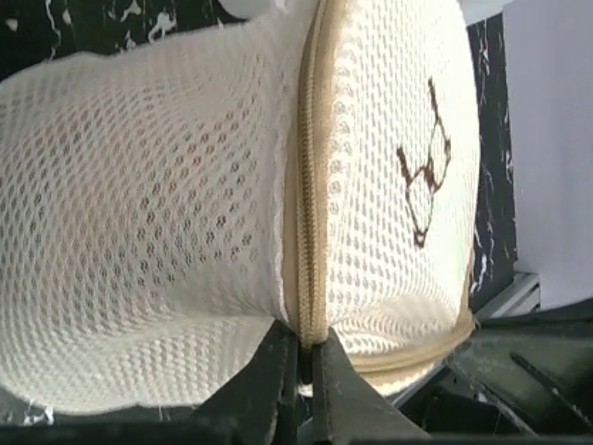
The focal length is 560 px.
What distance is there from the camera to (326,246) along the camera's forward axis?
0.133 m

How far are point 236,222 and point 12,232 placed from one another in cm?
8.2

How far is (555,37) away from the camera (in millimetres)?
638

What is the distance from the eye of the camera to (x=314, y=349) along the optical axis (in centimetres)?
12.8

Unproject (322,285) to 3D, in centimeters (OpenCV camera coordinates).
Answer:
(0.6, 1.5, 13.1)

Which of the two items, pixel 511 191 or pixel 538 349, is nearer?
pixel 538 349

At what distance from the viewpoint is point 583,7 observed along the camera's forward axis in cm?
61.2

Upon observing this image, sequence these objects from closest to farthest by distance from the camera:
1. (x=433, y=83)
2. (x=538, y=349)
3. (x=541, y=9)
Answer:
1. (x=433, y=83)
2. (x=538, y=349)
3. (x=541, y=9)

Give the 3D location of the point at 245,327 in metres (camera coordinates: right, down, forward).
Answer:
(-0.015, 0.030, 0.158)

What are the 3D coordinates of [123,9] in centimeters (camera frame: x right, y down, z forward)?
(-9.1, -11.2, 30.3)

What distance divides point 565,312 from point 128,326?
0.649 ft

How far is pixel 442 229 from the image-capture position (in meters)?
0.204

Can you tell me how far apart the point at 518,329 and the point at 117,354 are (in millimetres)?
174

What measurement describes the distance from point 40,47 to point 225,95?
0.162m

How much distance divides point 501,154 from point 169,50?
1.766ft

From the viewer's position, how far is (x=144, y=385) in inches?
7.23

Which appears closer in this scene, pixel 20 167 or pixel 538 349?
pixel 20 167

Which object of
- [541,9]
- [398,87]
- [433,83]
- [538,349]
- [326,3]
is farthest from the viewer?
[541,9]

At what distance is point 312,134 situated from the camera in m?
0.132

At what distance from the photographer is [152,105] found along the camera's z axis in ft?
0.554

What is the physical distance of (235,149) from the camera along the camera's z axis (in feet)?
0.478

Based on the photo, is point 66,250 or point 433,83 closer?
point 66,250
